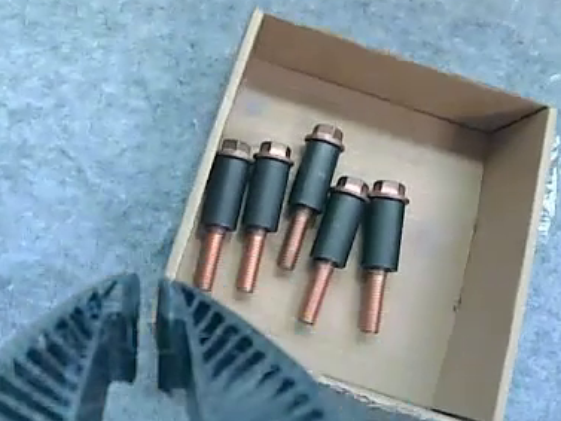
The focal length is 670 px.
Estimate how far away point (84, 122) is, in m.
0.34
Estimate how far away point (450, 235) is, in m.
0.34
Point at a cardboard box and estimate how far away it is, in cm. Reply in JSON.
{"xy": [467, 145], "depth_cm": 35.4}
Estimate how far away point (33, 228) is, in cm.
32.3
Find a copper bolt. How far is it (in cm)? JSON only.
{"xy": [253, 249], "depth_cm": 32.0}
